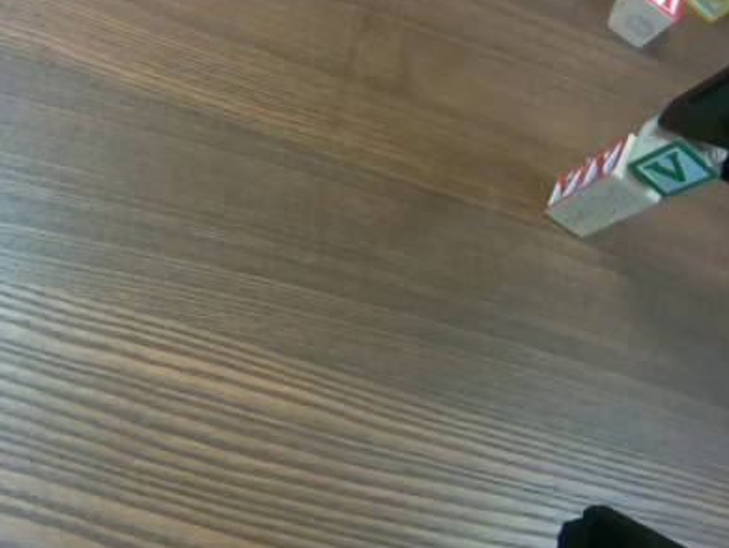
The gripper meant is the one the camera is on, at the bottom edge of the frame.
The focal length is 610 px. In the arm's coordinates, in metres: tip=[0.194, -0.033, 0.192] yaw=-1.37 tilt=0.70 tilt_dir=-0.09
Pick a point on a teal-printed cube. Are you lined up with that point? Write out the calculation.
Teal-printed cube: pixel (671, 171)
Spot straight below the gripper: (180, 480)
Offset right in the image ≈ 0.226 m
Offset up in the image ≈ 0.152 m
Image right, in the arm's axes = (cos(yaw), sin(yaw)) = (cos(-1.37), sin(-1.37)) = (0.199, -0.980)
Image up, in the arm's axes = (-sin(yaw), cos(yaw)) = (0.980, 0.199)
Move = offset right × image right + offset up × image up = 0.226 × (0.199, -0.980) + 0.152 × (0.980, 0.199) = (0.194, -0.191) m
Goal = tip + move = (0.194, -0.033) + (0.194, -0.191) = (0.388, -0.224) m
Length of the move = √(0.194² + (-0.191)²) = 0.272 m
Lined up (within 0.02 m)? 0.272 ≥ 0.02, so no
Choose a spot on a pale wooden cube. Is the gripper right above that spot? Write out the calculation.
Pale wooden cube: pixel (597, 195)
Spot straight below the gripper: (180, 480)
Offset right in the image ≈ 0.220 m
Offset up in the image ≈ 0.157 m
Image right, in the arm's axes = (cos(yaw), sin(yaw)) = (cos(-1.37), sin(-1.37)) = (0.199, -0.980)
Image up, in the arm's axes = (-sin(yaw), cos(yaw)) = (0.980, 0.199)
Move = offset right × image right + offset up × image up = 0.220 × (0.199, -0.980) + 0.157 × (0.980, 0.199) = (0.198, -0.184) m
Goal = tip + move = (0.194, -0.033) + (0.198, -0.184) = (0.392, -0.217) m
Length of the move = √(0.198² + (-0.184)²) = 0.270 m
Lined up (within 0.02 m)? 0.270 ≥ 0.02, so no
